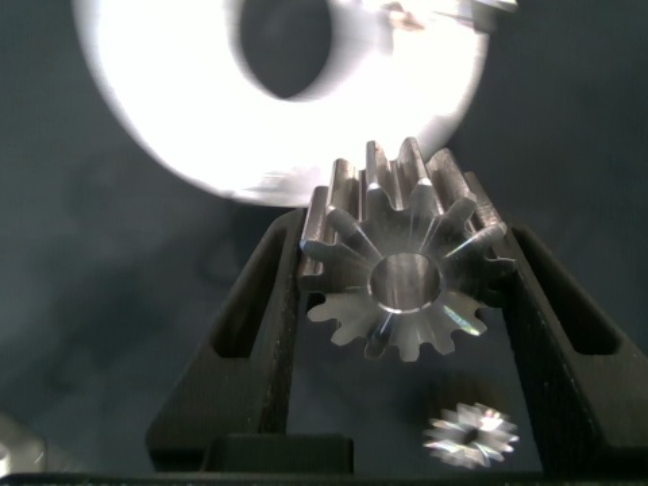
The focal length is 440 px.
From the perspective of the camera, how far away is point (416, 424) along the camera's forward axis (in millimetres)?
242

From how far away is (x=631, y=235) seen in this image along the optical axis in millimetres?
192

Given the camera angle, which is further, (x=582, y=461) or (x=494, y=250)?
(x=494, y=250)

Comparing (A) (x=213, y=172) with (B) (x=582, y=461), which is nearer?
(B) (x=582, y=461)

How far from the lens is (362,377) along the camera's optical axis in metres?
0.231

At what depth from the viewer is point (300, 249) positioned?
0.343 feet

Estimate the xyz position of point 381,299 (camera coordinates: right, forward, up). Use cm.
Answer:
(1.4, 10.3, -1.3)

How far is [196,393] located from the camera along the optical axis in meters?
0.071

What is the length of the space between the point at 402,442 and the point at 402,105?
18.6cm

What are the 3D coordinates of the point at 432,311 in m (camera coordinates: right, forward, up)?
(0.026, 0.103, -0.016)

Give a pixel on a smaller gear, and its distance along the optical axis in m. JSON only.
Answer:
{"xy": [405, 277], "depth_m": 0.103}

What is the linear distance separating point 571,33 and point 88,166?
0.204 m

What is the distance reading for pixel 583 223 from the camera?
0.628 ft

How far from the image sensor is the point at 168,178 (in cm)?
19.3

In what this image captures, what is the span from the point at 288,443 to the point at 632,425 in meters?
0.050

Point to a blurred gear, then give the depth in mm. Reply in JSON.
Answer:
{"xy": [471, 431], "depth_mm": 212}

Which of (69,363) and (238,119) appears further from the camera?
(69,363)

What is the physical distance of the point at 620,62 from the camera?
16.5cm

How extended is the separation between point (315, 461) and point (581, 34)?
0.181 meters

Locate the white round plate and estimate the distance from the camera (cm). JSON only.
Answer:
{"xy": [186, 122], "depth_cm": 18.3}
